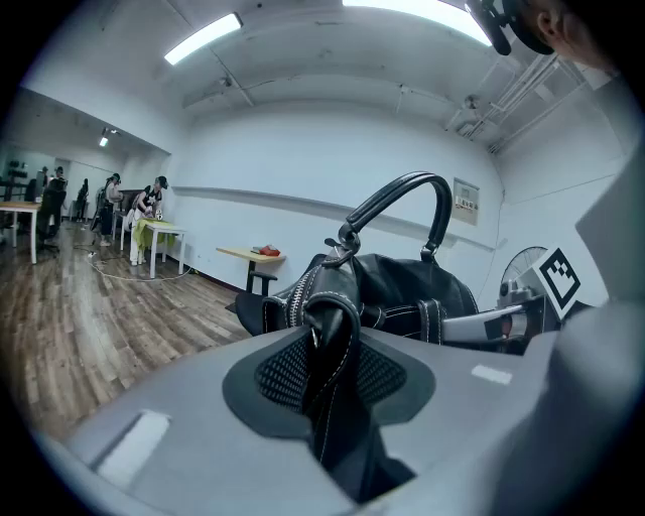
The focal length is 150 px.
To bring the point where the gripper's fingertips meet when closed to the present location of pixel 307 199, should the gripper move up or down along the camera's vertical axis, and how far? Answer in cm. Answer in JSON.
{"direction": "up", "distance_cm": 71.3}

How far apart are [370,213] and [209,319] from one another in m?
1.780

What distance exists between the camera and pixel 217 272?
6.754ft

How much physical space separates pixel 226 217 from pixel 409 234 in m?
2.476

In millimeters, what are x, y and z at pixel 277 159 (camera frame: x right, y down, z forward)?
(-593, -1238, 1710)

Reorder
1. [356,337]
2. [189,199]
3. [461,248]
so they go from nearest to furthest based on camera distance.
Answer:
1. [356,337]
2. [461,248]
3. [189,199]

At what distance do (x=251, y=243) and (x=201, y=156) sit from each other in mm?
1891

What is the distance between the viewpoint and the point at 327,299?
94 millimetres

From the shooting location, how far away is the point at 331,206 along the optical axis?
1.762m

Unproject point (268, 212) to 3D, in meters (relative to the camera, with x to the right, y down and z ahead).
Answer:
(-0.720, -0.577, 1.870)

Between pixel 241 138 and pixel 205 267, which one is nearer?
pixel 241 138

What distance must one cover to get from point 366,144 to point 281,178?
3.647ft

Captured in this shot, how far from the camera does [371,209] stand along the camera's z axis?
0.355 feet

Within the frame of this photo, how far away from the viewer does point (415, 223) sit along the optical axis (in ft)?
4.953

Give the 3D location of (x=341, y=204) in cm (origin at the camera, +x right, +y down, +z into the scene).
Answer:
(18.9, -58.0, 162.5)

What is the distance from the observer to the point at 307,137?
5.401ft

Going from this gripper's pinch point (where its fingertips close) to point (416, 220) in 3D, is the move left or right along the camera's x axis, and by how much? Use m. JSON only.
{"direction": "right", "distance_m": 1.014}

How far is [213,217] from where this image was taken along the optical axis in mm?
2005

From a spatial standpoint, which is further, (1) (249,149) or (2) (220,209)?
(2) (220,209)

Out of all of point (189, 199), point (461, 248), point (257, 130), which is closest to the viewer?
point (461, 248)

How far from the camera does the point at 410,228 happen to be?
163.3 cm

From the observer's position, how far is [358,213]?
0.110 m

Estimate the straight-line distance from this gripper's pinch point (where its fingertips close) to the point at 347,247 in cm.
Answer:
6.1

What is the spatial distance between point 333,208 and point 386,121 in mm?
1381

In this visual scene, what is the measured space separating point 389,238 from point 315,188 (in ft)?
3.351

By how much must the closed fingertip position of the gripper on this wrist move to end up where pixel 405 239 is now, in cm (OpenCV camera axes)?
(94.4, -25.3, 153.8)
